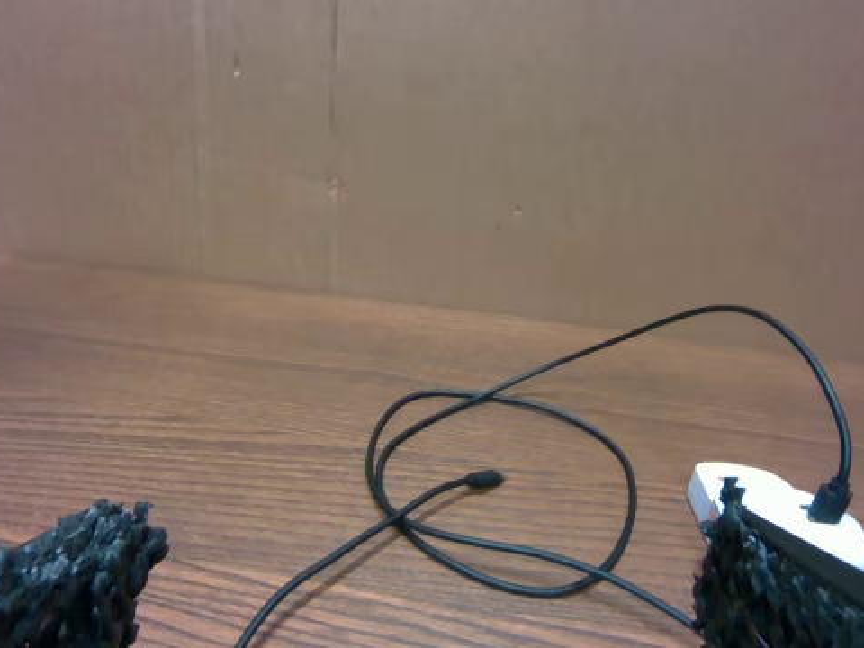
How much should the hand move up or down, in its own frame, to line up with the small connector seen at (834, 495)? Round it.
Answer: 0.12 meters down
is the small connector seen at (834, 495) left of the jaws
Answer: No
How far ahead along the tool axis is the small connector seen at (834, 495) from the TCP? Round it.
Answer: Approximately 0.15 meters
